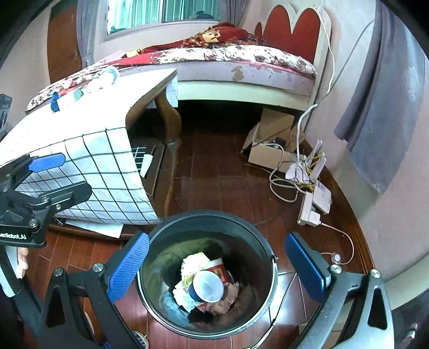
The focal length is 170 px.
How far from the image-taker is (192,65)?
0.580 metres

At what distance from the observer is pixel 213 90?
68.9cm

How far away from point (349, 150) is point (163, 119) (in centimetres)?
73.4

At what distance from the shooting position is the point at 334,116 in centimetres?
60.7

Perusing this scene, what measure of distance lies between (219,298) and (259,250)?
0.167 metres

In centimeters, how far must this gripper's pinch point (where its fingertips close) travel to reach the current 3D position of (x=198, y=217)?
19.2

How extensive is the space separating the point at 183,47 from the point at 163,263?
1690 mm

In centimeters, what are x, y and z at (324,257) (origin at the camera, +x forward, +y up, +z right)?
(47.4, -27.0, 40.7)

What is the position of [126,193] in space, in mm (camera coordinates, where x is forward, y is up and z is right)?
(270, -17, -163)

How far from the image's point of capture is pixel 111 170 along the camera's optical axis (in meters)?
0.227

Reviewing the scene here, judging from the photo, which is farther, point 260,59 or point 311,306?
point 260,59

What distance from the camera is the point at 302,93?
694mm

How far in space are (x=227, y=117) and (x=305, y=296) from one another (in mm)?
1103

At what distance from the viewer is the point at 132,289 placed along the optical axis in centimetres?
38.3

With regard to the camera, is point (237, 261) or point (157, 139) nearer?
point (237, 261)

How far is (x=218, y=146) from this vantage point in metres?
0.888

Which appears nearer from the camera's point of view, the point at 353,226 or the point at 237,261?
the point at 237,261

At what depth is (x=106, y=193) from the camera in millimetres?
267

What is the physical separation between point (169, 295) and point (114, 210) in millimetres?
256

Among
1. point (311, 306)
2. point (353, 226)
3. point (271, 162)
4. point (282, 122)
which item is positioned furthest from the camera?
point (282, 122)

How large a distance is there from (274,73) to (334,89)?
1.061 ft

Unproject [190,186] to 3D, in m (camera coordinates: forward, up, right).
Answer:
(0.683, -0.007, -0.104)

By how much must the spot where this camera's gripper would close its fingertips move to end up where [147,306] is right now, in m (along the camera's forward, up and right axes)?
(0.055, -0.150, -0.105)

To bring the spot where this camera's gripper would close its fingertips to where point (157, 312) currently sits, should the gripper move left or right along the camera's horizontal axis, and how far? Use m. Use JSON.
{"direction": "left", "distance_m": 0.090}

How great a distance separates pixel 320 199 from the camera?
0.612m

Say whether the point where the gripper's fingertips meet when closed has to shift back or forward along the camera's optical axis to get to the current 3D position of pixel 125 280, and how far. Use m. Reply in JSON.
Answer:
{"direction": "back", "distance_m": 0.060}

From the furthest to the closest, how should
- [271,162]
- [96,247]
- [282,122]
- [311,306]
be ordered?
[282,122]
[271,162]
[96,247]
[311,306]
